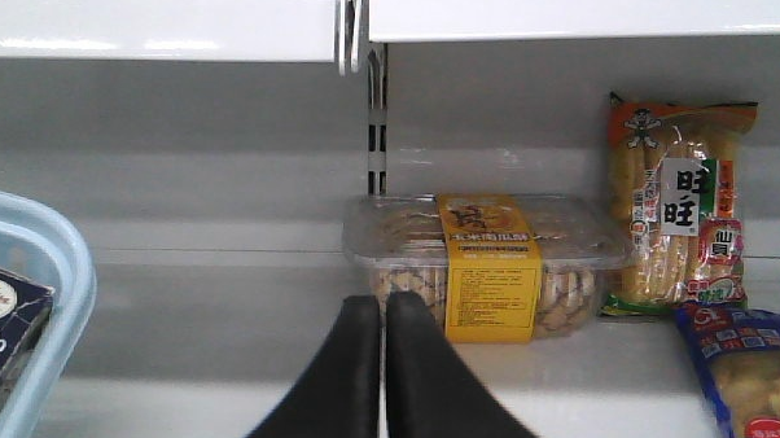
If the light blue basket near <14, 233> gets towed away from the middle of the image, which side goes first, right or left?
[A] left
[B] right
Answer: A
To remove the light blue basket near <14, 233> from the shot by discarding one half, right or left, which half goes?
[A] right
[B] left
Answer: B
